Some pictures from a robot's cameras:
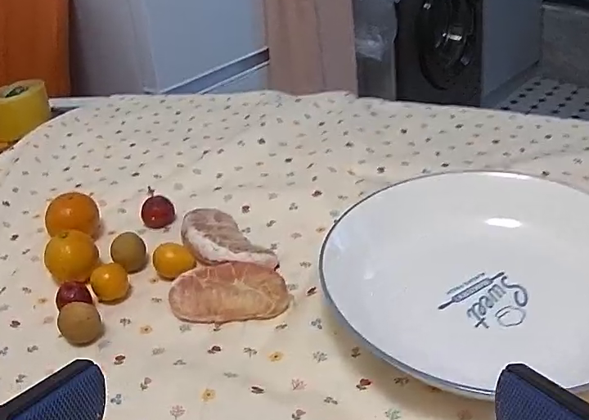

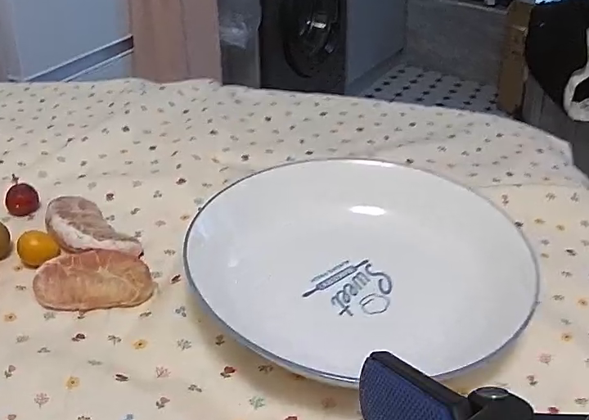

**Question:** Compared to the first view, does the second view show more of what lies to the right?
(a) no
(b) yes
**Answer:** (b) yes

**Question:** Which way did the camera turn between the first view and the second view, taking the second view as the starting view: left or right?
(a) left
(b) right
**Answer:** (a) left

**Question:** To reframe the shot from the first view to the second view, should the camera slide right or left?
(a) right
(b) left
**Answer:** (a) right

